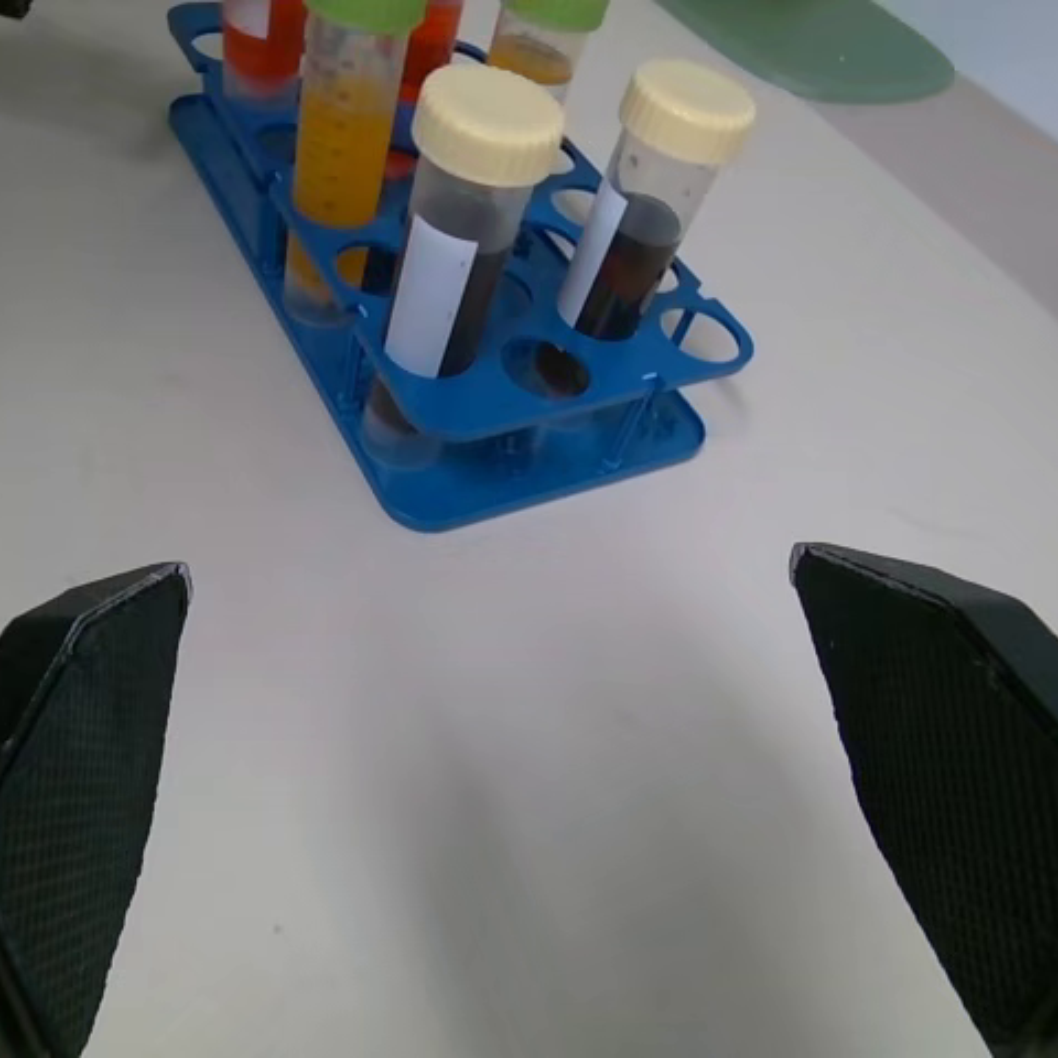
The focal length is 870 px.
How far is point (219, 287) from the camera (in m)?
0.32
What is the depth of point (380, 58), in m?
0.24
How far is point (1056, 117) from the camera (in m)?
0.56
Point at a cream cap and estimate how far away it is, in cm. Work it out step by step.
Pixel: (486, 122)
Edge pixels: (416, 108), (557, 143)
Size in pixels = sqrt((557 - 416)**2 + (143 - 108)**2) = 145 px
Physical size ~ 3.3 cm
Distance = focal length * physical size / size in pixels = 870 * 3.3 / 145 = 19.8 cm
